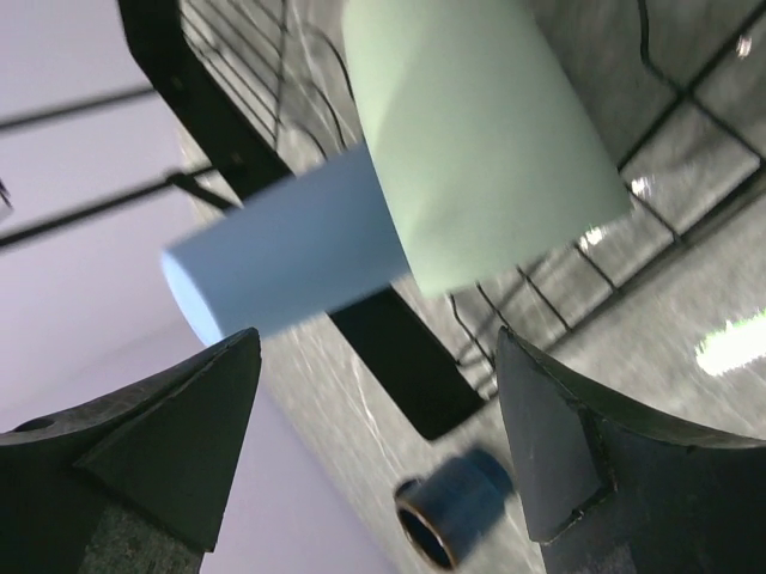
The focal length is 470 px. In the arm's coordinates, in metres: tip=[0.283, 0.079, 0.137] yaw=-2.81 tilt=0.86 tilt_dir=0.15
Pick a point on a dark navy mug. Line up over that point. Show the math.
Dark navy mug: at (448, 508)
Spot straight below the gripper: (597, 200)
Gap right in the image ≈ -0.005 m
Gap up in the image ≈ -0.243 m
Image right, in the arm's axes = (cos(yaw), sin(yaw)) = (cos(-2.81), sin(-2.81)) = (-0.946, -0.326)
Image up, in the arm's axes = (-sin(yaw), cos(yaw)) = (0.326, -0.946)
Move = gap right × image right + gap up × image up = -0.005 × (-0.946, -0.326) + (-0.243) × (0.326, -0.946) = (-0.074, 0.232) m
Goal = tip + move = (0.283, 0.079) + (-0.074, 0.232) = (0.209, 0.311) m
Length of the move = √((-0.074)² + 0.232²) = 0.244 m
Lined up before moving (within 0.02 m)? 0.244 ≥ 0.02, so no
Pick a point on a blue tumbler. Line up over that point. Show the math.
Blue tumbler: at (312, 245)
Spot straight below the gripper: (597, 200)
Gap right in the image ≈ -0.087 m
Gap up in the image ≈ -0.027 m
Image right, in the arm's axes = (cos(yaw), sin(yaw)) = (cos(-2.81), sin(-2.81)) = (-0.946, -0.326)
Image up, in the arm's axes = (-sin(yaw), cos(yaw)) = (0.326, -0.946)
Move = gap right × image right + gap up × image up = -0.087 × (-0.946, -0.326) + (-0.027) × (0.326, -0.946) = (0.073, 0.054) m
Goal = tip + move = (0.283, 0.079) + (0.073, 0.054) = (0.356, 0.133) m
Length of the move = √(0.073² + 0.054²) = 0.091 m
Lined up before moving (within 0.02 m)? 0.091 ≥ 0.02, so no
